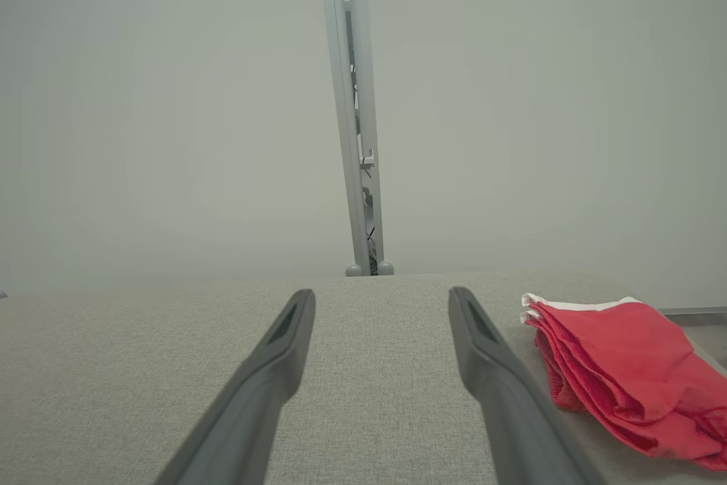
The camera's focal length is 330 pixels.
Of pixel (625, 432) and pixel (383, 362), pixel (383, 362) is lower.
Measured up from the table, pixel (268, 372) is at 17.6cm.
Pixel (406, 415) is 0.0cm above the table.
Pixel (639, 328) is 2.7cm above the table.
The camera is 22.8cm above the table.
